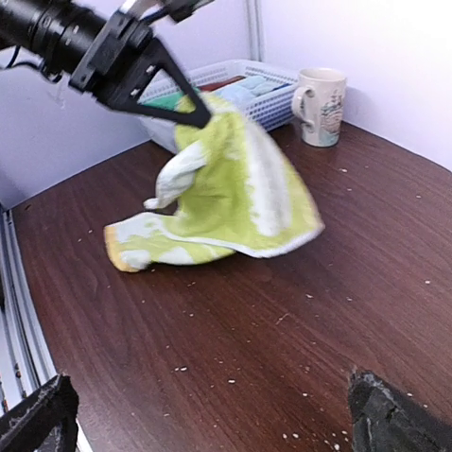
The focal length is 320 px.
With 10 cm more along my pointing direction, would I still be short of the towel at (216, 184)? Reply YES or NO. YES.
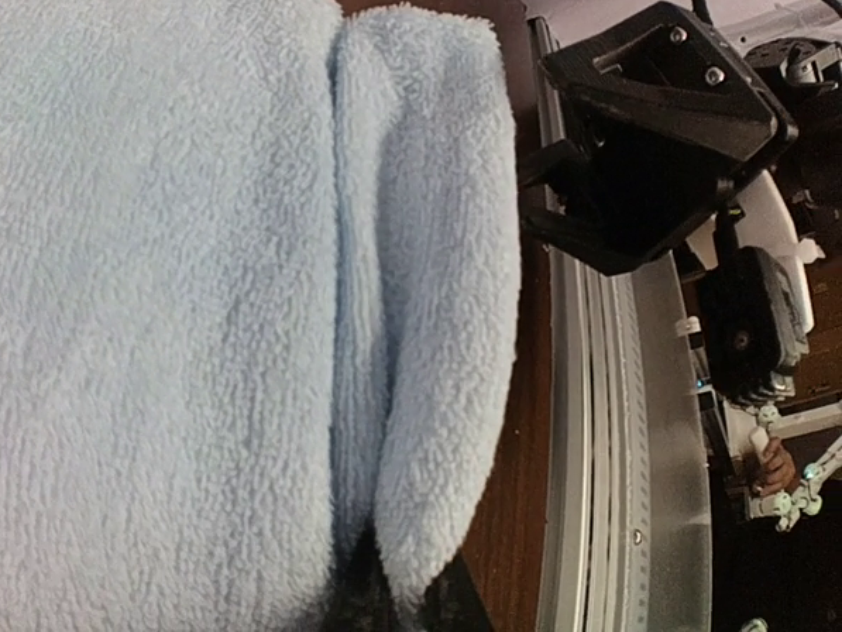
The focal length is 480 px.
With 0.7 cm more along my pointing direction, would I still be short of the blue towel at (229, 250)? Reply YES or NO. YES.
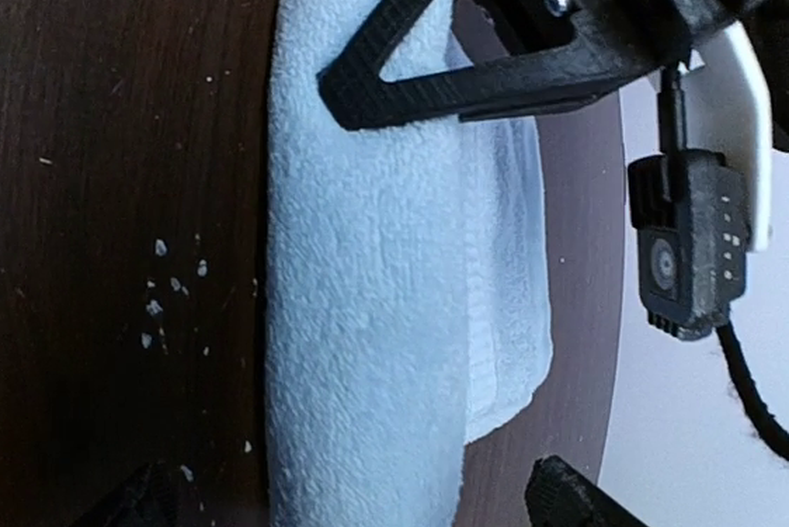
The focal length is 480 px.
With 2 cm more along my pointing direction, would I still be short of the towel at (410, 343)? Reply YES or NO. YES.
